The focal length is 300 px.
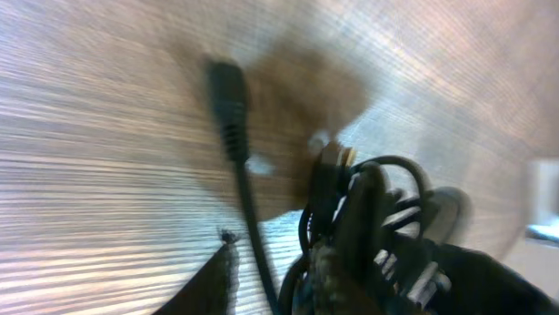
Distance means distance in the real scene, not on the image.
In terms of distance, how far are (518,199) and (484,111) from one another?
0.32 m

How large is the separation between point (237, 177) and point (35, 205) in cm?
8.7

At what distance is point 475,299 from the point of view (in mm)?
127

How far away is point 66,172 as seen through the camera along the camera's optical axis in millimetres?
116

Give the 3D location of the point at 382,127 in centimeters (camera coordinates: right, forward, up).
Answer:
(7.2, 20.7, 2.1)

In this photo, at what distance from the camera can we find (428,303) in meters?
0.14

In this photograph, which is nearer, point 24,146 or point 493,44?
point 24,146

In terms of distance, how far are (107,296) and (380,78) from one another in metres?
0.20

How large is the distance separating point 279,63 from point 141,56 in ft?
0.20

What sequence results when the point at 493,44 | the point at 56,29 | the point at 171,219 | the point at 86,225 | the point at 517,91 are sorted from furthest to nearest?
the point at 517,91
the point at 493,44
the point at 171,219
the point at 86,225
the point at 56,29

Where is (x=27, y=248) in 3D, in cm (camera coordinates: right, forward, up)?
(-10.5, 12.2, -3.8)

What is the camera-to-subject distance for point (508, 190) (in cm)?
43.4

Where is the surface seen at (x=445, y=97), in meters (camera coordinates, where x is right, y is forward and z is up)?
(0.131, 0.230, 0.047)

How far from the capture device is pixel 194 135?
13.7 cm

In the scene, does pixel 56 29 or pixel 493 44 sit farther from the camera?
pixel 493 44

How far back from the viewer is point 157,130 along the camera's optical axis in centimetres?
12.7

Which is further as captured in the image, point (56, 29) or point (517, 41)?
point (517, 41)

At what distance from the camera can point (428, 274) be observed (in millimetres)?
134

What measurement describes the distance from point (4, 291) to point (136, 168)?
76 mm

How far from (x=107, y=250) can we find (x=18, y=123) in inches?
2.78

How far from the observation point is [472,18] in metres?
0.20

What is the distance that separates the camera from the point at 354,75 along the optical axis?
17.0cm

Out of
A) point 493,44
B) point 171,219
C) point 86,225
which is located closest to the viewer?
point 86,225
